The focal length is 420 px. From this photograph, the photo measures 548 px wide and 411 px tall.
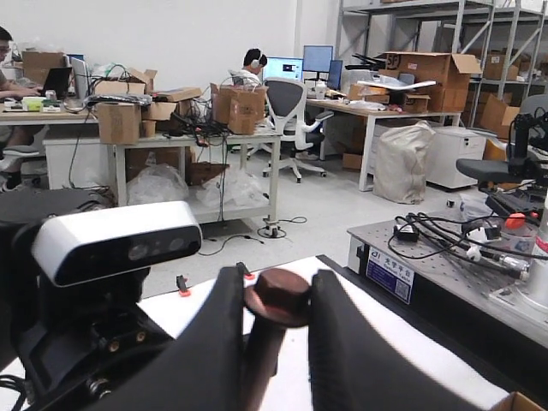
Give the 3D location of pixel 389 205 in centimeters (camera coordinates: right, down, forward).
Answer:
(101.9, 18.2, 379.1)

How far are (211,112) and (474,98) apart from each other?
145.66 inches

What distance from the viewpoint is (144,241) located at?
0.18 meters

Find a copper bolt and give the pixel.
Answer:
[278,299]

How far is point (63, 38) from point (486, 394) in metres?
4.38

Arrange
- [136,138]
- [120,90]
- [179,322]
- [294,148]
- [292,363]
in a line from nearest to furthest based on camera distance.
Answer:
[292,363] → [179,322] → [136,138] → [120,90] → [294,148]

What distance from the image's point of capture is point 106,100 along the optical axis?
2.33 metres

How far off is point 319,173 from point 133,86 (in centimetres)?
247.1

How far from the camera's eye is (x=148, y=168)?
2.86 metres

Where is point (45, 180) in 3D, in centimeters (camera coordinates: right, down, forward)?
(-162.8, -4.0, 295.1)

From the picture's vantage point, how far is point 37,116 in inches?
103.03

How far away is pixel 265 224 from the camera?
321.6cm

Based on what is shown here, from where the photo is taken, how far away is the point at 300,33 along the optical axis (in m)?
5.09

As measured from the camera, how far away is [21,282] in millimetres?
205

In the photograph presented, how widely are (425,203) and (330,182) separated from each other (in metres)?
1.00

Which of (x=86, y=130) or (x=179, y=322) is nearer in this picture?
(x=179, y=322)

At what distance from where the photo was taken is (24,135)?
288.3 centimetres
